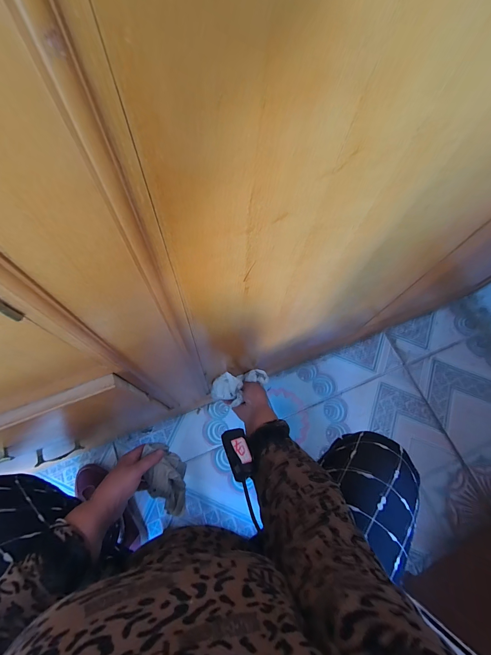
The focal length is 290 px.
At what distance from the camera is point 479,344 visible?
86.7cm

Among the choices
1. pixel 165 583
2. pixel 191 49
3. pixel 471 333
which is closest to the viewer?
pixel 191 49

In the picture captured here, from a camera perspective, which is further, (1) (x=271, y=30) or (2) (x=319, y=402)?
(2) (x=319, y=402)

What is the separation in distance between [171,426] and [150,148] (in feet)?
2.377

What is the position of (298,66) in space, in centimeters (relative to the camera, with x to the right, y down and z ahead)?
(2.0, -9.9, 11.1)

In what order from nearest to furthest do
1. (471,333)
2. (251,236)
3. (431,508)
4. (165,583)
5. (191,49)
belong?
(191,49)
(251,236)
(165,583)
(431,508)
(471,333)

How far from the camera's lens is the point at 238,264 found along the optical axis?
0.225 meters

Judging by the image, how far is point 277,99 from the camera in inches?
4.73

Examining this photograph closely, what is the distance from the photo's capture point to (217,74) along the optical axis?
10.3cm

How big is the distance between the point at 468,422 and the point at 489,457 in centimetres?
9.2

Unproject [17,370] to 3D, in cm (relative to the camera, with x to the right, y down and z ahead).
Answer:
(-18.1, 3.4, 23.4)

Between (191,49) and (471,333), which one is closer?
(191,49)

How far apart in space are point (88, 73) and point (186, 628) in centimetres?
30.8

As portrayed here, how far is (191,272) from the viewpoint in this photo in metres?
0.208

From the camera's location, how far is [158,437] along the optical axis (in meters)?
0.737

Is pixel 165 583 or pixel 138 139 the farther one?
pixel 165 583

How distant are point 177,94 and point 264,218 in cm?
9.1

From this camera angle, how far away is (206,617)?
21.0cm

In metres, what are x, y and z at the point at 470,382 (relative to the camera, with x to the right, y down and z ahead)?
(0.633, 0.154, 0.828)

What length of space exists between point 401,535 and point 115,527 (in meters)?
0.502

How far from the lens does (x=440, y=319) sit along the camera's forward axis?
2.913ft

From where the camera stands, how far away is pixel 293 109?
0.416ft

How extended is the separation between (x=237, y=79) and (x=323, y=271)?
216 millimetres
